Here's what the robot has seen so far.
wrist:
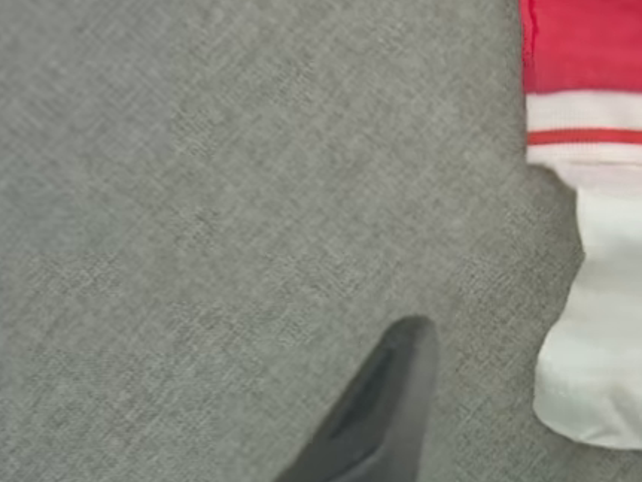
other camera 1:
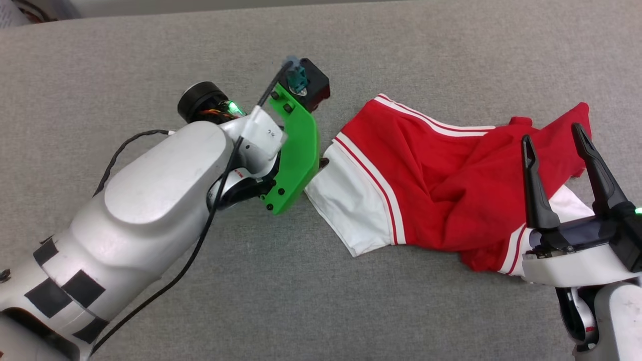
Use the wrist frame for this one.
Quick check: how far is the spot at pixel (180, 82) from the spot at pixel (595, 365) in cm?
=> 13.0cm
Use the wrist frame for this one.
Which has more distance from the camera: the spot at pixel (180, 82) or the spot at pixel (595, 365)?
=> the spot at pixel (180, 82)
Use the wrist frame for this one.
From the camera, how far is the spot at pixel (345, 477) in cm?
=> 7.7cm
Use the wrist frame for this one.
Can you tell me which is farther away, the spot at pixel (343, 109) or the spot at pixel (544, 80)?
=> the spot at pixel (343, 109)
